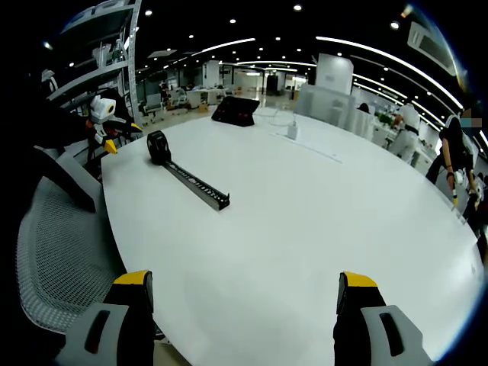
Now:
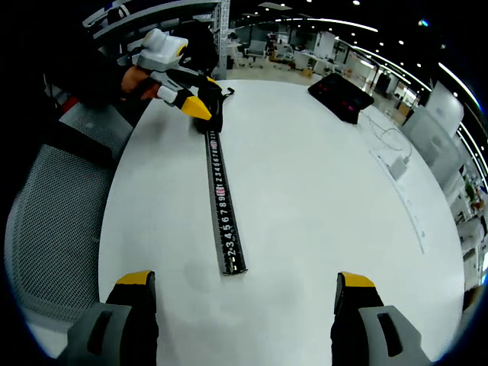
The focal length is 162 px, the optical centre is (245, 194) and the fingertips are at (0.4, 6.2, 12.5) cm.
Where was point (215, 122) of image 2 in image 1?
[162, 155]
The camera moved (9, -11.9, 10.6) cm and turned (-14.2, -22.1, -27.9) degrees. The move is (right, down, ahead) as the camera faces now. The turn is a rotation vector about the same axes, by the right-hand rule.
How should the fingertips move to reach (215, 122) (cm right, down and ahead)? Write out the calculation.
In image 1: (162, 155)
Lens distortion: too large to triangulate
Depth ~ 27.6 cm
Right of the camera ~ -5.6 cm
Down from the camera ~ -13.5 cm
Offset = (right, down, depth) - fingertips = (-5.6, -13.5, 27.6) - (0.4, 6.2, 12.5) = (-6.0, -19.7, 15.1) cm
If I closed now, would that point be between the fingertips? no
